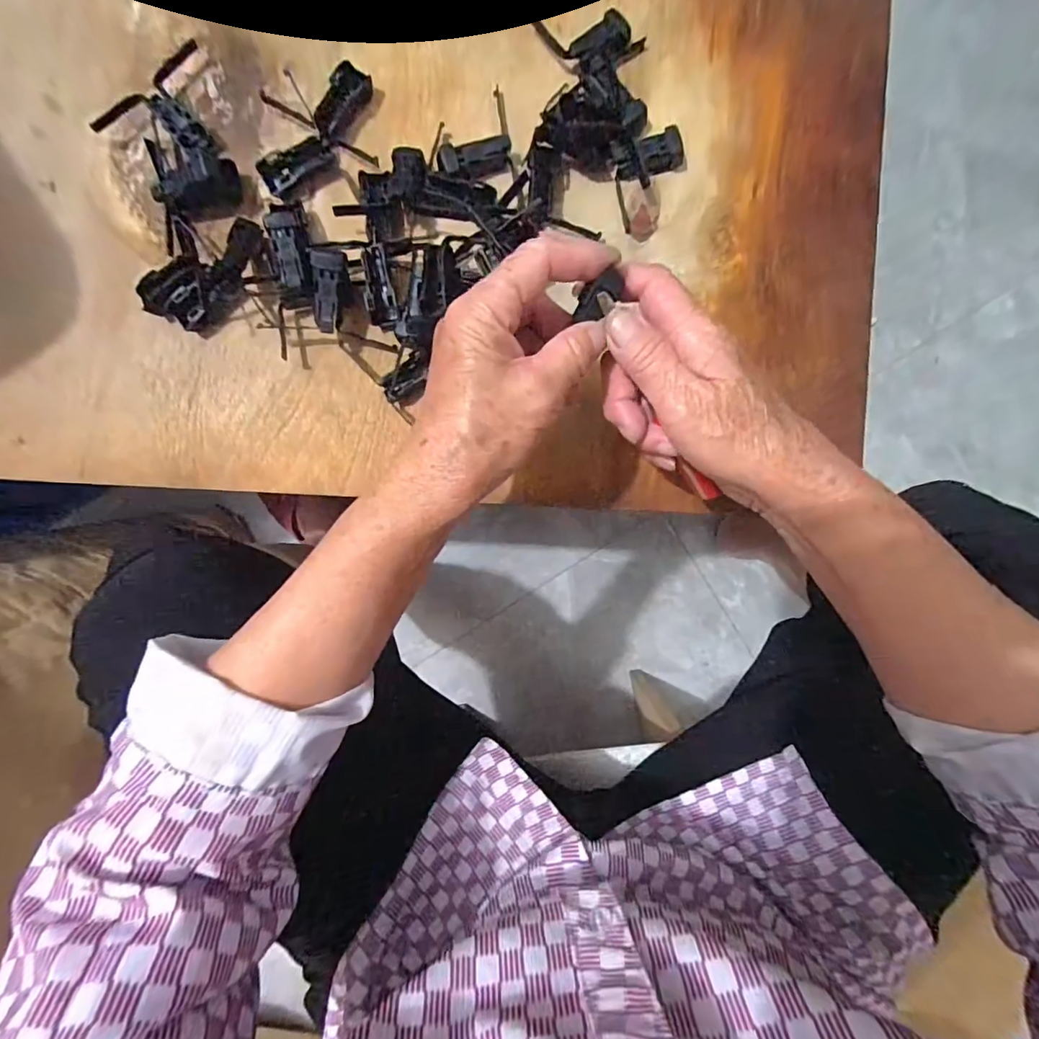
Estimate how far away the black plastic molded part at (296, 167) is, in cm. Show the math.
Endpoints: (264, 184), (333, 147)
Physical size ~ 5.1 cm
Size in the image = sqrt((333 - 264)**2 + (184 - 147)**2) = 78 px
Focal length ~ 480 px
Distance from the camera = focal length * physical size / size in the image = 480 * 5.1 / 78 = 31.4 cm
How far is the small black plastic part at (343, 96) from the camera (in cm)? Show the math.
Endpoints: (363, 71), (319, 135)
Physical size ~ 5.0 cm
Size in the image = sqrt((363 - 319)**2 + (135 - 71)**2) = 78 px
Distance from the camera = focal length * physical size / size in the image = 480 * 5.0 / 78 = 30.8 cm
